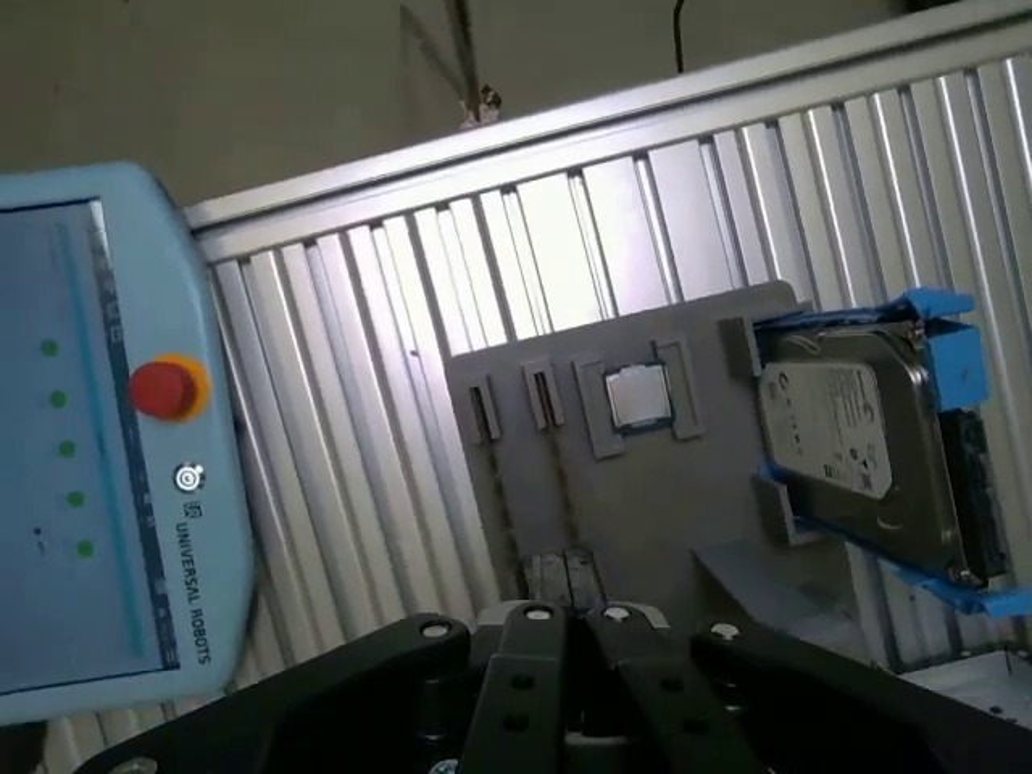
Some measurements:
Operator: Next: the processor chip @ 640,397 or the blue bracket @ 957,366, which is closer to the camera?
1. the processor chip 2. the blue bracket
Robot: 2
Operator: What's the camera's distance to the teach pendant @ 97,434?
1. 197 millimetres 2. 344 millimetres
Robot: 2
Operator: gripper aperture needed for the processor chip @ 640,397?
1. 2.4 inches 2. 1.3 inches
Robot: 2
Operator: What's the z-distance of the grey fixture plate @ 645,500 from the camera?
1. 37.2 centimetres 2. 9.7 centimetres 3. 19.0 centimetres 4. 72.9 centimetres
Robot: 1
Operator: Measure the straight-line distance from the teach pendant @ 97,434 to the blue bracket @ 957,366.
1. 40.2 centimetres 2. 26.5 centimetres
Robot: 1
